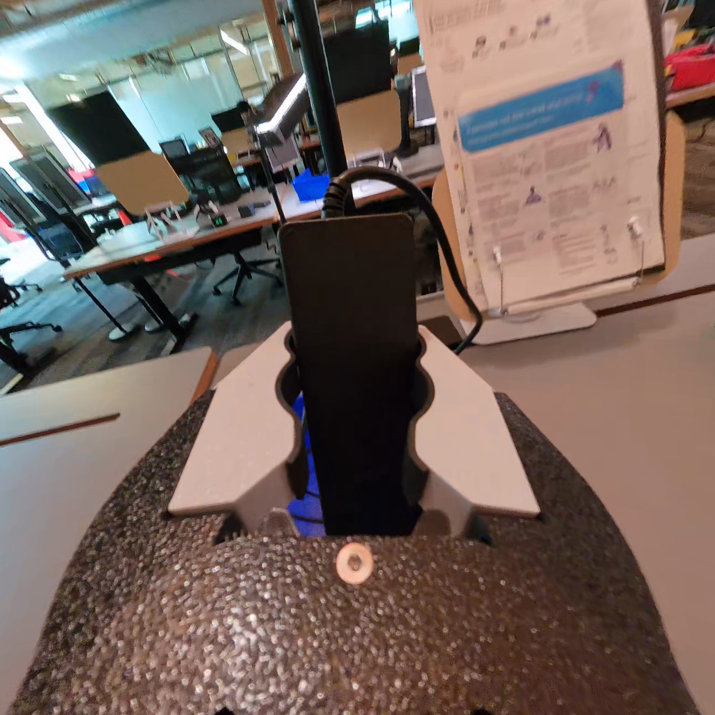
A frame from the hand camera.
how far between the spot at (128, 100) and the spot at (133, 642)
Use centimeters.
747.3 cm
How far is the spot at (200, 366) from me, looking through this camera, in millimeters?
656 mm
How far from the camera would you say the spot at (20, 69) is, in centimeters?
463.5 cm
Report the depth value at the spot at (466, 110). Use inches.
16.1 in
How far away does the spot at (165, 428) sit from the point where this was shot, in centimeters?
54.1 cm
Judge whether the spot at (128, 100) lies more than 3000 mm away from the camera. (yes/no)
yes
